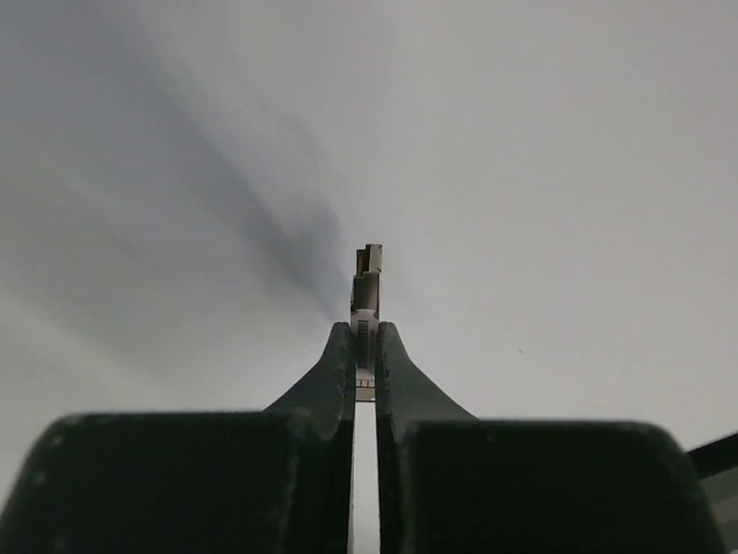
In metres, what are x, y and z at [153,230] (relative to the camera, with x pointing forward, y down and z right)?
(0.141, -0.016, -0.069)

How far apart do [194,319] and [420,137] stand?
0.101m

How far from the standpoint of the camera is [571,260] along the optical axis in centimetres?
16.5

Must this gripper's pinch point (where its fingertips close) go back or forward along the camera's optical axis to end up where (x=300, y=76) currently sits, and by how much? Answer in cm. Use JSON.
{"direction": "back", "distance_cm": 2.9}

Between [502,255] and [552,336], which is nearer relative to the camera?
[502,255]

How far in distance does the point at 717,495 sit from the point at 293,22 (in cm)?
36.7

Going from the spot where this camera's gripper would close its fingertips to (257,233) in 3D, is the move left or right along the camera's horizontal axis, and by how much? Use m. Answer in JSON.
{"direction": "left", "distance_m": 0.035}

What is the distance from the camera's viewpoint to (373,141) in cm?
13.2

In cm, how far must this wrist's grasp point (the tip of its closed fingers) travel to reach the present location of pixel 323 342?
3.3

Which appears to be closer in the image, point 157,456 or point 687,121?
point 157,456

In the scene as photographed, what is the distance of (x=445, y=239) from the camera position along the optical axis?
154 millimetres

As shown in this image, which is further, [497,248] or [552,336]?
[552,336]

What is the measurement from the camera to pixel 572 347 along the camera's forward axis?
19.3 cm

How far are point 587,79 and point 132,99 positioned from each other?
0.414 feet

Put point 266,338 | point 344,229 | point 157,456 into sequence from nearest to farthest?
point 157,456, point 344,229, point 266,338

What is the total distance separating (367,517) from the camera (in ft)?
0.351

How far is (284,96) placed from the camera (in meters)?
0.122

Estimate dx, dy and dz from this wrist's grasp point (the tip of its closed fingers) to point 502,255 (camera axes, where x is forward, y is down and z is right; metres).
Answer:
(0.011, -0.027, 0.048)

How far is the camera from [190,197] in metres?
0.136

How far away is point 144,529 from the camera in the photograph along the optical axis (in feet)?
0.096

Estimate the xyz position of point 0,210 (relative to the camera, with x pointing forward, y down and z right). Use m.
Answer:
(0.133, -0.021, -0.111)

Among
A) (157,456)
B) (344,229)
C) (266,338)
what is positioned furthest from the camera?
(266,338)

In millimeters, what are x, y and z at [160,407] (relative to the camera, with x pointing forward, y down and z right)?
(188, 54, -89)

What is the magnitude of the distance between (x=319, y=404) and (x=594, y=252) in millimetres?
126

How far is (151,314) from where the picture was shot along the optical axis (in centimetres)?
16.0

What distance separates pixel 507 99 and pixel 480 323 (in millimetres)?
86

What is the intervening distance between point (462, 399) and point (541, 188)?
0.104 m
